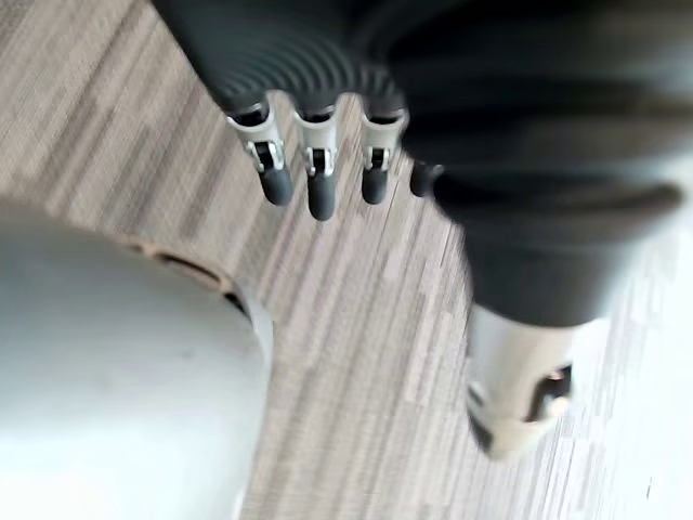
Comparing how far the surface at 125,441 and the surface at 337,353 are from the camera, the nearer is the surface at 125,441.
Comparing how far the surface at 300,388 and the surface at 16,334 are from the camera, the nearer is the surface at 16,334.
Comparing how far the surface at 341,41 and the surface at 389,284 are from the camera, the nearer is the surface at 341,41.
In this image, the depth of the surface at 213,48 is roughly 8.3cm.
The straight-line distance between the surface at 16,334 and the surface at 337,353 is 58.6cm.
